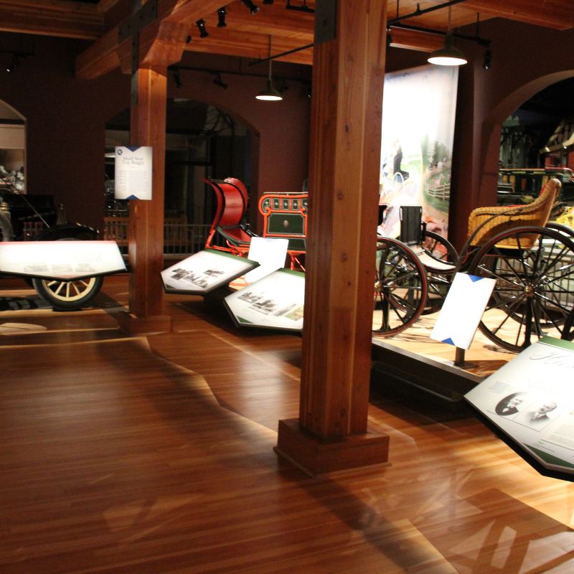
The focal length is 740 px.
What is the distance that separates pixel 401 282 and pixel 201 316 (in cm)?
271

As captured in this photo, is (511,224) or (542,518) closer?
(542,518)

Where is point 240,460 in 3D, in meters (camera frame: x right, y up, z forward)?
(-0.23, -0.88, 3.72)

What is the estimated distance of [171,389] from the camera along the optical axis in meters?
4.93

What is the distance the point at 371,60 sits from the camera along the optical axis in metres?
3.47

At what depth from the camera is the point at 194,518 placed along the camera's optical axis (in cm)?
304

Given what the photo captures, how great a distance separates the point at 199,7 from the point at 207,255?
2825 mm

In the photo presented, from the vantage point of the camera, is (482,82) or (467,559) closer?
(467,559)

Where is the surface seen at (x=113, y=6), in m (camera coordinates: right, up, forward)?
(-2.09, 3.38, 8.87)

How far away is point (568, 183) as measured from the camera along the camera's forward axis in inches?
354

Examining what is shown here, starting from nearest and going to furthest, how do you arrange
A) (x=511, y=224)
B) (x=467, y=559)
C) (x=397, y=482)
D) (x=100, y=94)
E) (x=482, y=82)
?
(x=467, y=559)
(x=397, y=482)
(x=511, y=224)
(x=482, y=82)
(x=100, y=94)

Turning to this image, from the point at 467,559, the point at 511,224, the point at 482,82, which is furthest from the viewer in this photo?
the point at 482,82

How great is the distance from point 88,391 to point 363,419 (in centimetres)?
203

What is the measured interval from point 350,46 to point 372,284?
113cm

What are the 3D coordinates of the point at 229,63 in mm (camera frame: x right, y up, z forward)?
(-944, 3698, 12180)

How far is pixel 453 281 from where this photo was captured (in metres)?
4.59

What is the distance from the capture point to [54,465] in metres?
3.58

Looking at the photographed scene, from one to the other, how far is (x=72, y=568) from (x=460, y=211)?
25.7 feet

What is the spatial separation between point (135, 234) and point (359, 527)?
172 inches

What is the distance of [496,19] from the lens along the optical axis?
29.3 ft

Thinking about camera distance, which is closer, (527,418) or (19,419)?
(527,418)

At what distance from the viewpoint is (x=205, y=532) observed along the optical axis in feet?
9.56

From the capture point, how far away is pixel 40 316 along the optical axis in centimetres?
747
